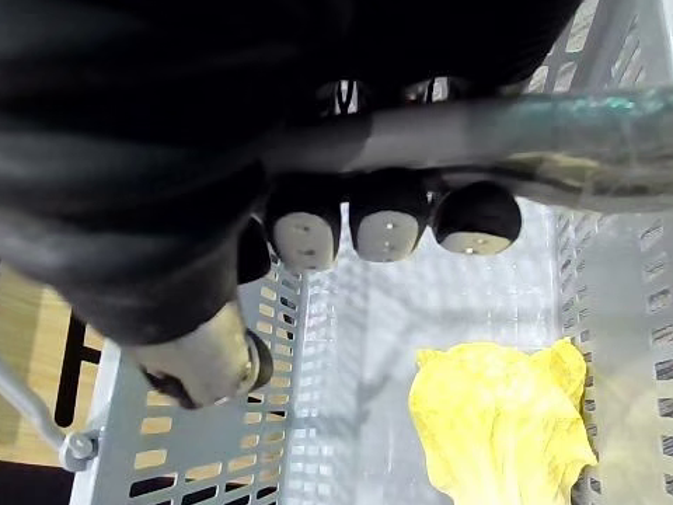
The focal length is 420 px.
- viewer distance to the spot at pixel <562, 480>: 10 inches
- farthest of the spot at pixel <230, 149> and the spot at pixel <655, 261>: The spot at pixel <655, 261>
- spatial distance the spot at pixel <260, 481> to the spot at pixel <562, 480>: 8 inches
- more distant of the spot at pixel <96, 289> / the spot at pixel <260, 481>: The spot at pixel <260, 481>
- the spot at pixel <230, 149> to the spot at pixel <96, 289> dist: 1 inch
